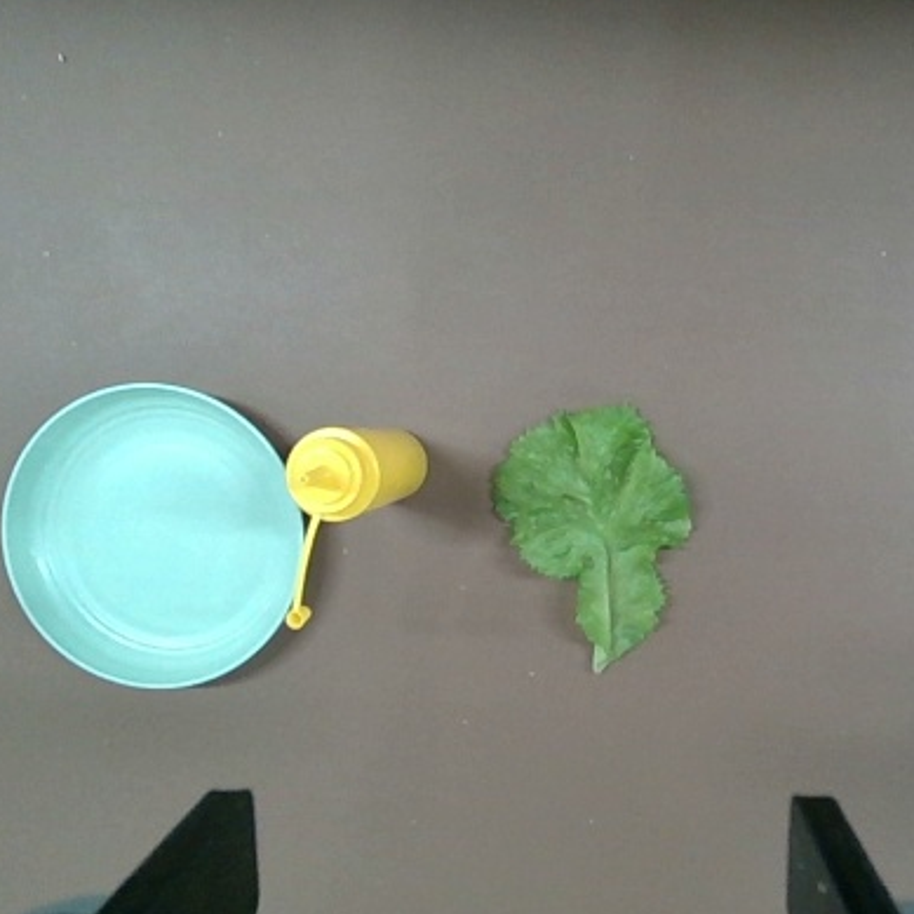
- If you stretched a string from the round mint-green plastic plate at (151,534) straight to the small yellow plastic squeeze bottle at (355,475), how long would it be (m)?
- 0.239 m
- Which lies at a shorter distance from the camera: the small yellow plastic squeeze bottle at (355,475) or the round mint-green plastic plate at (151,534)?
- the small yellow plastic squeeze bottle
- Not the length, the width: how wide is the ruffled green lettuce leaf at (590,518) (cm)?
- 11.1 cm
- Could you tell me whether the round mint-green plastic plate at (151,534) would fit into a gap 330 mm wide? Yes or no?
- yes
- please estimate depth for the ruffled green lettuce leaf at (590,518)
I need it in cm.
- 58.4 cm
